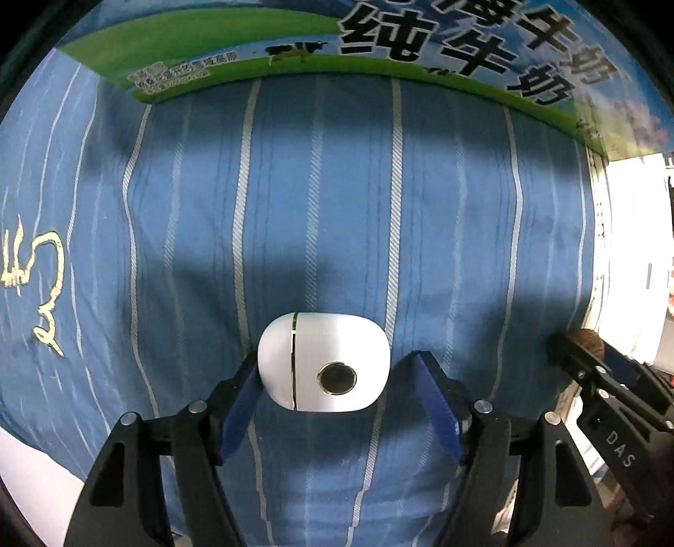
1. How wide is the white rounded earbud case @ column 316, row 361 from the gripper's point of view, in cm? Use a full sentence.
To fit around the white rounded earbud case @ column 316, row 361, the fingers should spread 4.9 cm.
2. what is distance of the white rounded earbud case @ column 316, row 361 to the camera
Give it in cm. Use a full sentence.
The camera is separated from the white rounded earbud case @ column 316, row 361 by 8.7 cm.
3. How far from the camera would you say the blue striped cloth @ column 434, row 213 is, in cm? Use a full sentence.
The range from the camera to the blue striped cloth @ column 434, row 213 is 8.6 cm.
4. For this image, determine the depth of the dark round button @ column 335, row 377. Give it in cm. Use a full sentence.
The camera is separated from the dark round button @ column 335, row 377 by 9.0 cm.
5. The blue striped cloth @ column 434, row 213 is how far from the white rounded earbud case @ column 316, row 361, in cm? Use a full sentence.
In the real scene, the white rounded earbud case @ column 316, row 361 and the blue striped cloth @ column 434, row 213 are separated by 6.7 cm, point to point.
